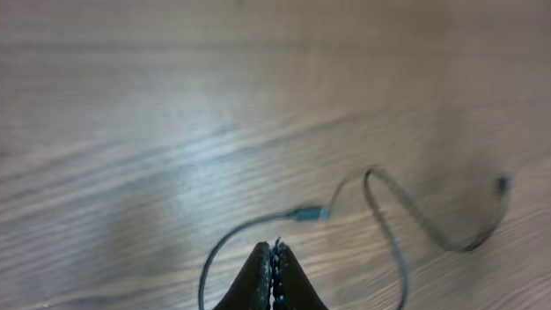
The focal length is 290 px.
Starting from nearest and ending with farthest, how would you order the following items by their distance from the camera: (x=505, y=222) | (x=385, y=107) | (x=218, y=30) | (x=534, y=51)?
(x=218, y=30)
(x=385, y=107)
(x=505, y=222)
(x=534, y=51)

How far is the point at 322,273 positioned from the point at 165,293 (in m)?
0.16

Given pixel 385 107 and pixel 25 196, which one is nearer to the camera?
pixel 25 196

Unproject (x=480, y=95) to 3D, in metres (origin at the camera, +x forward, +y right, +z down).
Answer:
(0.454, 0.328, -0.095)

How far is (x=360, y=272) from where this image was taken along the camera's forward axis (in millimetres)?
321

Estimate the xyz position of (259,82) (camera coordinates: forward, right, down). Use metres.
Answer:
(0.315, -0.018, -0.080)

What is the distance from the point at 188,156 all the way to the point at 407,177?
0.27 meters

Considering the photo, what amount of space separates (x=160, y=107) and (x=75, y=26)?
0.335 ft

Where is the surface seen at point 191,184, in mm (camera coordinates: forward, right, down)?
(271, -80, 28)

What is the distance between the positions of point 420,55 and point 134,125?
395mm

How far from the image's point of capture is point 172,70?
283 millimetres

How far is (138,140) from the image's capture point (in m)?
0.26

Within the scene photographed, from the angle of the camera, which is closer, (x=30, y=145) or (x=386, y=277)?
(x=30, y=145)

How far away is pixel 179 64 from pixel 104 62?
0.07 metres

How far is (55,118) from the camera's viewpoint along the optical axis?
9.43 inches

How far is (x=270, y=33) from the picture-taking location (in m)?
0.33

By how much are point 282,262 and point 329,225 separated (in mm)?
252

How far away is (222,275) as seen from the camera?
267 millimetres

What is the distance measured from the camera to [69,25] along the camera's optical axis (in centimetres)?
25.6

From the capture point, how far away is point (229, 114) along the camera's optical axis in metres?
0.30

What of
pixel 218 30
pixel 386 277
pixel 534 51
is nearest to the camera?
pixel 218 30

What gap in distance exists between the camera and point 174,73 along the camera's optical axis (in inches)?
11.14

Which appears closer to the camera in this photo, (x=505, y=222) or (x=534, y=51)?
(x=505, y=222)
